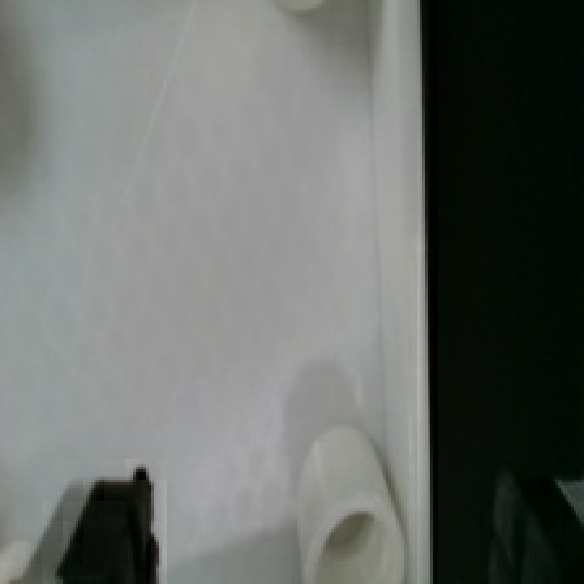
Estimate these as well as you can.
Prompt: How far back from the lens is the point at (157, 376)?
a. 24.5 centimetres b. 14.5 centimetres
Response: b

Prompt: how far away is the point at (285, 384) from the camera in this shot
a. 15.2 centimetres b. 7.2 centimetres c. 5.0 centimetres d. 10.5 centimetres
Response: a

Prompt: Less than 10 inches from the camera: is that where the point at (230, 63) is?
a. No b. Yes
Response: b

